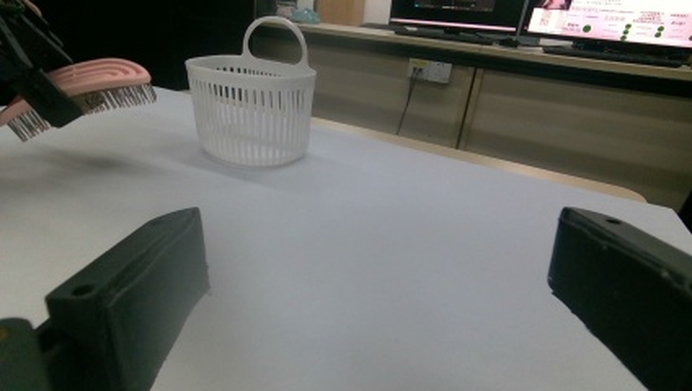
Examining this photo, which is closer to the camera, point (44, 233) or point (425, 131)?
point (44, 233)

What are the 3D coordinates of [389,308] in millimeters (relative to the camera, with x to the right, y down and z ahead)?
(27, 67, 210)

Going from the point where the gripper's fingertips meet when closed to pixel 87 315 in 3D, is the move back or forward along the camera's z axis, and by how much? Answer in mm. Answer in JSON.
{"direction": "back", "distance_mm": 61}

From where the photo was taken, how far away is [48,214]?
0.871 ft

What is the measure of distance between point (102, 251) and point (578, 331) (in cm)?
30.2

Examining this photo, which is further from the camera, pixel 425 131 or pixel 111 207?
pixel 425 131

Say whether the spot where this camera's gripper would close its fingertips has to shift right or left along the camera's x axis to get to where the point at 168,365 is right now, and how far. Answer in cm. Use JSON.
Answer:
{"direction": "left", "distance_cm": 9.3}

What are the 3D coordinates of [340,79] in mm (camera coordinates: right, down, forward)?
(-20, -533, 1606)

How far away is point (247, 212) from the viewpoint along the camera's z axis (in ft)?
0.952

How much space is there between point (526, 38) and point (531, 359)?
5.513 feet

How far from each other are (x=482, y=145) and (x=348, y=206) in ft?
4.305

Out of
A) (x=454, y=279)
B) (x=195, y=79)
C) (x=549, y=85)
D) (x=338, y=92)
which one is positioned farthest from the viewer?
(x=338, y=92)

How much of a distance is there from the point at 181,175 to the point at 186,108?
0.237 m

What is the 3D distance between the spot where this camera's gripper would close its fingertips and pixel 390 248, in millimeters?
156

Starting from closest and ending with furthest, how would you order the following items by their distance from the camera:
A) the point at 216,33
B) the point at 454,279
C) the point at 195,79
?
the point at 454,279
the point at 195,79
the point at 216,33

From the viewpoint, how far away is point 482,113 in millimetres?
1425

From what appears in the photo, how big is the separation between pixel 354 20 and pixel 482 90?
105.2 cm

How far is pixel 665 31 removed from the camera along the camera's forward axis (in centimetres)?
129.7

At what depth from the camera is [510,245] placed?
10.98 inches

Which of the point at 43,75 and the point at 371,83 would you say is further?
the point at 371,83

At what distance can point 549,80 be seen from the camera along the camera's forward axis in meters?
1.273

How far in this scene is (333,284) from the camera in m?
0.225

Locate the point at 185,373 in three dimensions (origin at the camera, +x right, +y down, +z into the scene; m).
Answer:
(-0.074, 0.083, 0.164)

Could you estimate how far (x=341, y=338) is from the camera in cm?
18.9

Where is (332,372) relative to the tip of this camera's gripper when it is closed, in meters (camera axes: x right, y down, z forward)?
(-0.015, 0.077, 0.058)

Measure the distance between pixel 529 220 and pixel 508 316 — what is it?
0.134m

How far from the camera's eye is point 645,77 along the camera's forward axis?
1.142 m
